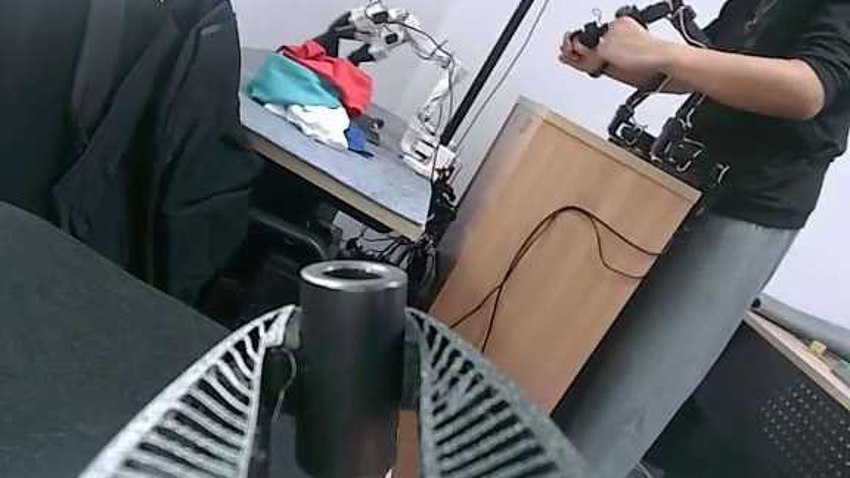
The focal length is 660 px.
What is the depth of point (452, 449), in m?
0.095
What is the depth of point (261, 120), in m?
0.901
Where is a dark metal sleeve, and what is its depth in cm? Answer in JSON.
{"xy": [353, 301], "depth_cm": 12.0}
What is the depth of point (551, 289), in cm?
108.9
